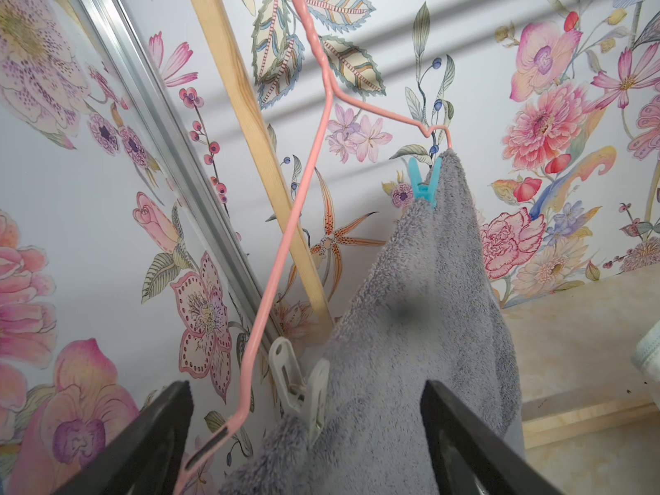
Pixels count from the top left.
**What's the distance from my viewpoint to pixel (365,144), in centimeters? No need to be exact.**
Estimated at 40cm.

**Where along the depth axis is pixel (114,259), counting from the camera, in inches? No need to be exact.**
Maybe 9in.

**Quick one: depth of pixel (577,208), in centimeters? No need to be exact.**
Somewhere near 51cm.

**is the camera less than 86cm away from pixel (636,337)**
Yep

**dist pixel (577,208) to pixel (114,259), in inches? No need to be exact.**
The distance is about 27in.

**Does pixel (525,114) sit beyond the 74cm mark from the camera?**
Nope

